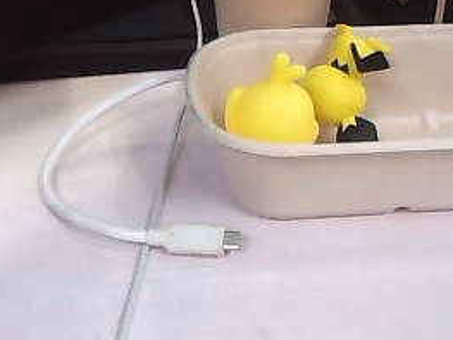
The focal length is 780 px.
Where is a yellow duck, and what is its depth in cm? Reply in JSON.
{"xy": [273, 109], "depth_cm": 33.0}
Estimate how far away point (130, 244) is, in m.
0.327
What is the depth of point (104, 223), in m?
0.333
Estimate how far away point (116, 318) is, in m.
0.292
